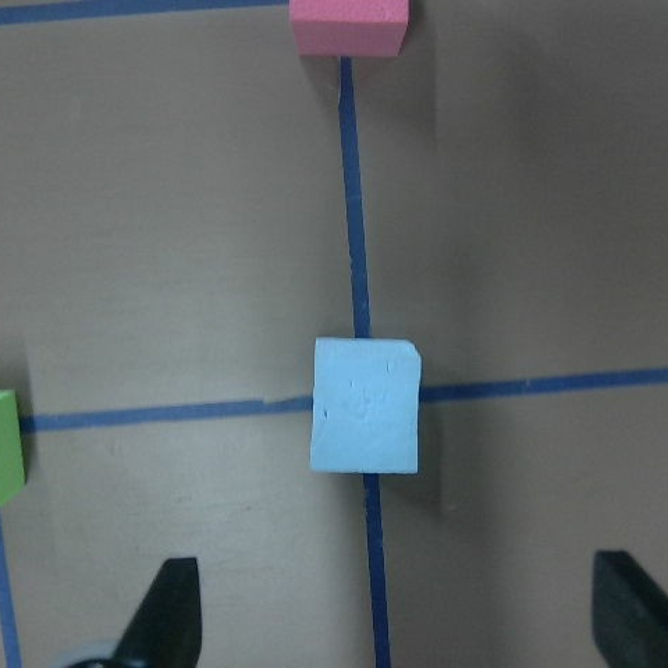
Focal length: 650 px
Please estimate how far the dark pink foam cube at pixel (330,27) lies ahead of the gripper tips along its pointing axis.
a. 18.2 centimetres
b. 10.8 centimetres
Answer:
a
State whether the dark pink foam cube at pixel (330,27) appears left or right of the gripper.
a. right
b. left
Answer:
b
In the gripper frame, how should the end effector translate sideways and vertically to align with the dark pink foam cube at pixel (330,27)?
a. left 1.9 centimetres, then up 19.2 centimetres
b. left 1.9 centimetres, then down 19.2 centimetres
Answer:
a
